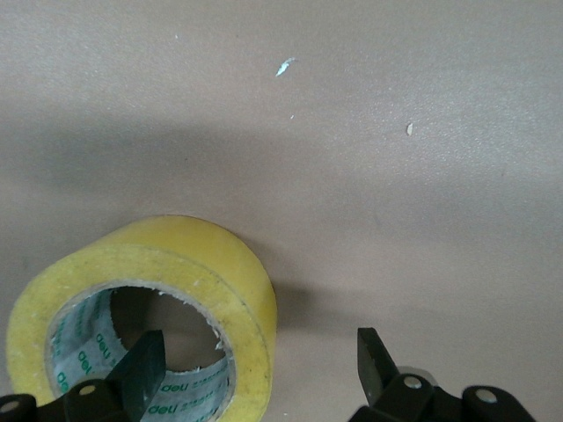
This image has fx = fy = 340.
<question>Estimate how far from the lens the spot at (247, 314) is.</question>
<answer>13.4 cm.</answer>
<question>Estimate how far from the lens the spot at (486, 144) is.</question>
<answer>15.6 cm.</answer>
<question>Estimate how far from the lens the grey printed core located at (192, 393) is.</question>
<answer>17.2 cm.</answer>
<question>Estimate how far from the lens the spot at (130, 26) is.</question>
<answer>15.1 cm.</answer>
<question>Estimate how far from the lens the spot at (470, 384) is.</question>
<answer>18.5 cm.</answer>
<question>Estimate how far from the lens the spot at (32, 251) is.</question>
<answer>17.8 cm.</answer>
